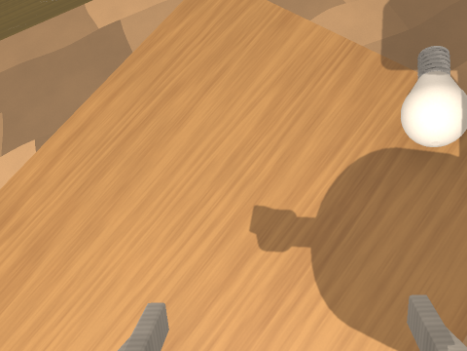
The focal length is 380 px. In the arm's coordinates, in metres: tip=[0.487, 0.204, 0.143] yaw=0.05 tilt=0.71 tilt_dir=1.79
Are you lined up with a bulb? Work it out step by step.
Bulb: at (435, 102)
Spot straight below the gripper: (307, 317)
Offset right in the picture ~ 0.070 m
Offset up in the picture ~ 0.094 m
Picture right, in the arm's axes = (cos(yaw), sin(yaw)) = (cos(0.05), sin(0.05)) = (0.999, 0.050)
Picture up, in the arm's axes = (-sin(yaw), cos(yaw)) = (-0.050, 0.999)
Move = offset right * picture right + offset up * picture up = 0.070 * (0.999, 0.050) + 0.094 * (-0.050, 0.999) = (0.065, 0.097) m
Target = tip + move = (0.487, 0.204) + (0.065, 0.097) = (0.552, 0.301) m
Length of the move = sqrt(0.065**2 + 0.097**2) = 0.117 m
Lined up (within 0.02 m)? 0.117 >= 0.02, so no
